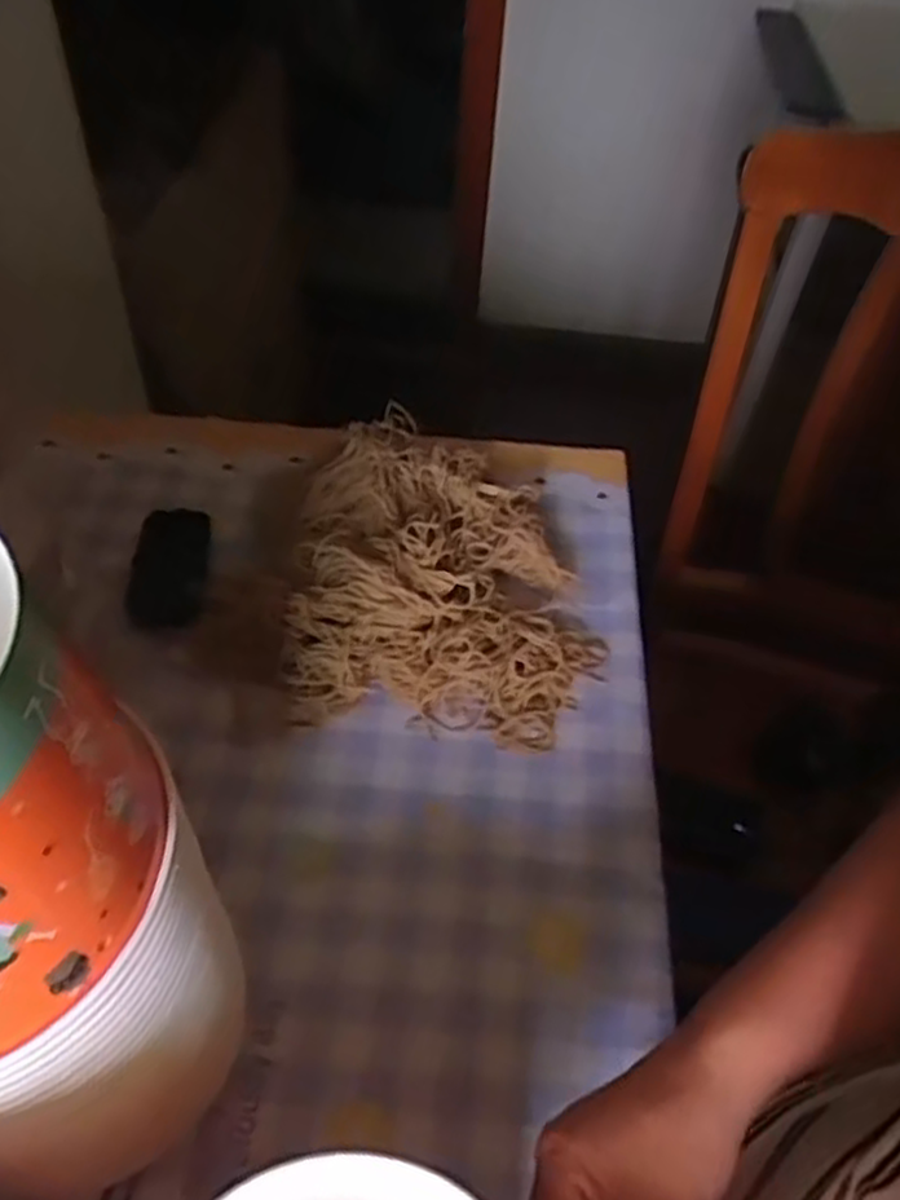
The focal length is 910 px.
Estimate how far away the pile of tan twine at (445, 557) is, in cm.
69.0
